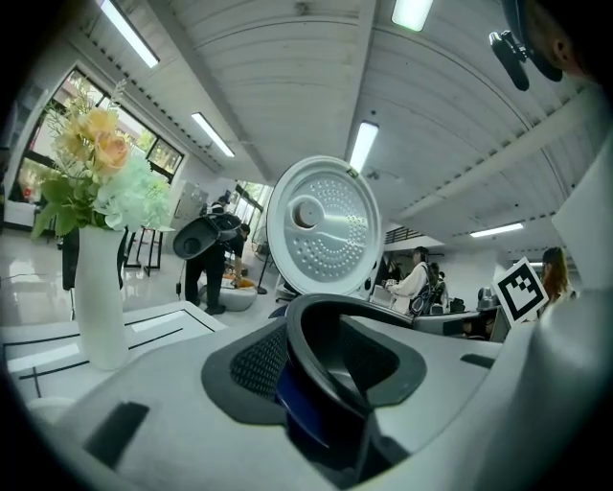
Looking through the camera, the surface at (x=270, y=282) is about 11.7 ft away.
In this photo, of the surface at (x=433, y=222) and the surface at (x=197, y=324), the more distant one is the surface at (x=433, y=222).
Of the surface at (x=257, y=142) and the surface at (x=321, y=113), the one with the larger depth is the surface at (x=257, y=142).
